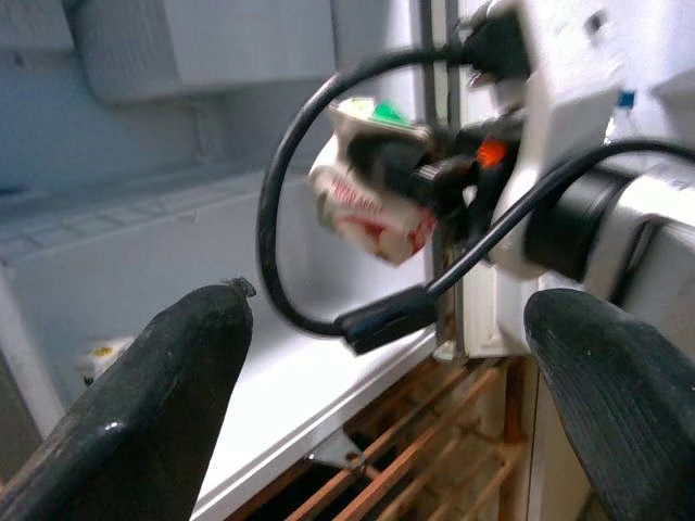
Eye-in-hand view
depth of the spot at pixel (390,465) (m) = 0.412
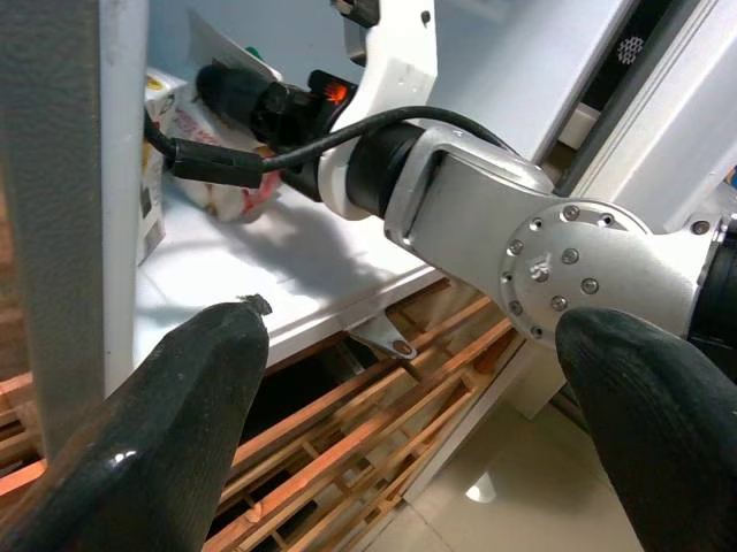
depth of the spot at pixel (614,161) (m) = 0.363
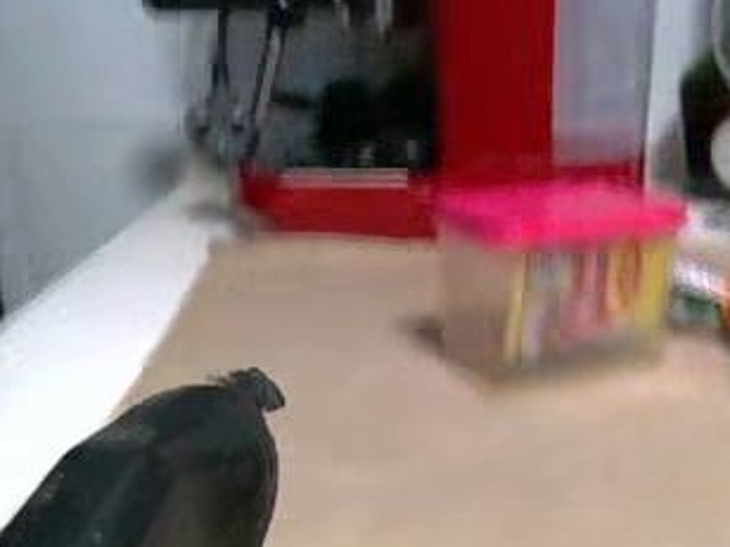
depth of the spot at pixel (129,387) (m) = 0.378
